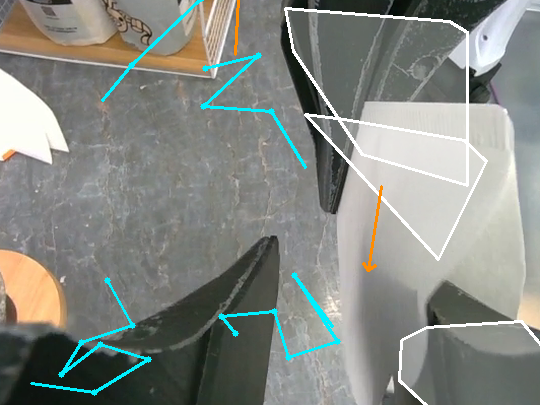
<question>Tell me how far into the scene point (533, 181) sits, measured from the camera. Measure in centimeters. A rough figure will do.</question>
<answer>55 centimetres</answer>
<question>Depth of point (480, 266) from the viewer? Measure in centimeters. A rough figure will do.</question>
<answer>9 centimetres</answer>
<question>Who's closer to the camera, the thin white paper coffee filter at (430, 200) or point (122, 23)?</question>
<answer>The thin white paper coffee filter at (430, 200)</answer>
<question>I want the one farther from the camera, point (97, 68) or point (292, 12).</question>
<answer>Point (97, 68)</answer>
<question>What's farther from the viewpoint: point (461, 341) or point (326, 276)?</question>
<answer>Point (326, 276)</answer>
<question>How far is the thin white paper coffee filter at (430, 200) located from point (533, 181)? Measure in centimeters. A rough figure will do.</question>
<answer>55 centimetres</answer>
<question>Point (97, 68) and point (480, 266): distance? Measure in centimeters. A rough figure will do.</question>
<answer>64 centimetres</answer>
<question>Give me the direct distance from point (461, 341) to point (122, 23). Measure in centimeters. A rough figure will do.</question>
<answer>62 centimetres</answer>
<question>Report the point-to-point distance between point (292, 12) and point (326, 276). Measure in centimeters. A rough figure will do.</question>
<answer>39 centimetres</answer>
